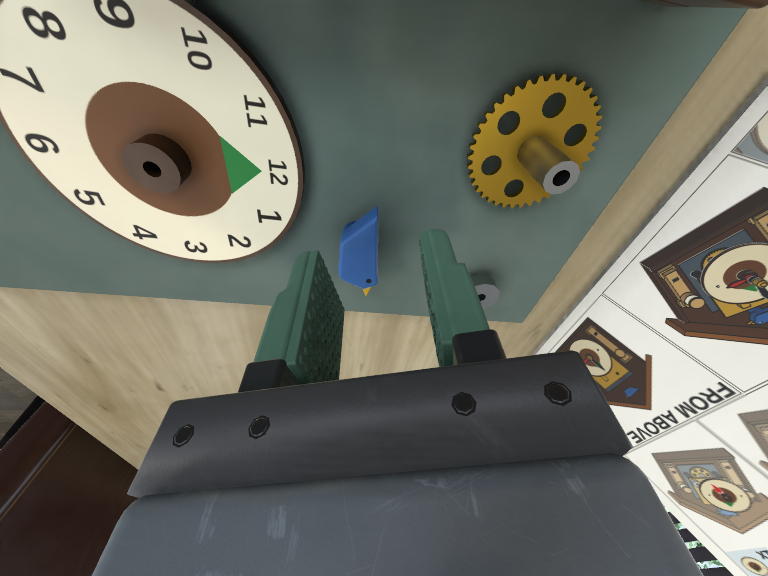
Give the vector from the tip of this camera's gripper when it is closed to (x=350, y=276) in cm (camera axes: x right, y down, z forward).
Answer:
(-1.5, -0.1, 3.3)

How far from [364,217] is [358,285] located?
4.0 centimetres

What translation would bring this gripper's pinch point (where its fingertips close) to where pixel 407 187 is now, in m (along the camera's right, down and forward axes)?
(0.015, -0.048, 0.028)

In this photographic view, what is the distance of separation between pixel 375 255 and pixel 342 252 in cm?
1.7

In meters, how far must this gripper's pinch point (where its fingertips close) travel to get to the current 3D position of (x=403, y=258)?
0.065

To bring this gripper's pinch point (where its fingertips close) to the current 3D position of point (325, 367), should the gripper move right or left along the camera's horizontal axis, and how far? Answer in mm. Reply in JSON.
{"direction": "left", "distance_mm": 17}

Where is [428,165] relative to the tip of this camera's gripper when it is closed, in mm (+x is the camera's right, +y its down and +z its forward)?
(25, -56, 21)

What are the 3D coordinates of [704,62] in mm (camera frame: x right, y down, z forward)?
(134, -94, 126)

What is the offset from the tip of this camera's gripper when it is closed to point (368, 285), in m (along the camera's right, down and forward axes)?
(-0.006, 0.004, 0.038)

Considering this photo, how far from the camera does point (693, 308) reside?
180mm

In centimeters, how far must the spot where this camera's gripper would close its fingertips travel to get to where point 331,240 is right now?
6.2

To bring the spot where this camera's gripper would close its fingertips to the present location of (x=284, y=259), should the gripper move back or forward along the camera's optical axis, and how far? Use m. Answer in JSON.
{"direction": "forward", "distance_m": 0.059}

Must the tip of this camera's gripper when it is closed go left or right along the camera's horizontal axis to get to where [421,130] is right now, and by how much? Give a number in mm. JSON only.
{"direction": "right", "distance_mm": 20}

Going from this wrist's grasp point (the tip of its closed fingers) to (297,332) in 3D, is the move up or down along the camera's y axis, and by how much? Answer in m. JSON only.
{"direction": "down", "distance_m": 0.019}

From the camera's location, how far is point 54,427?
394mm

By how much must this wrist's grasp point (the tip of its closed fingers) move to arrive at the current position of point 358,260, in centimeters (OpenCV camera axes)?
(-1.1, -0.9, 2.6)

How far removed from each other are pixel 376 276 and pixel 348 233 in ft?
0.097

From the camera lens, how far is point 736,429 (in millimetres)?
179

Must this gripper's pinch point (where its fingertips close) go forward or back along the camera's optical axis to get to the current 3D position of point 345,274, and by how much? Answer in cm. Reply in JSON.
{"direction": "forward", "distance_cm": 3.2}

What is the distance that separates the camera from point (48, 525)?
0.394m
